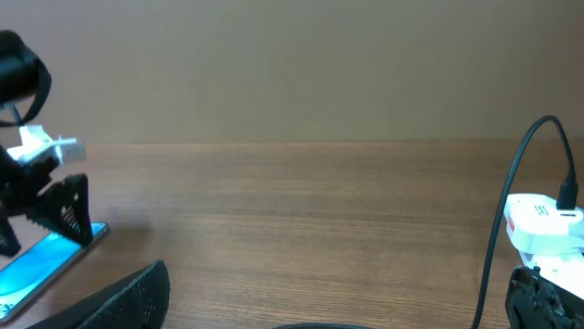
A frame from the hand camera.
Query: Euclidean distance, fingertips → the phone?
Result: 43.7 cm
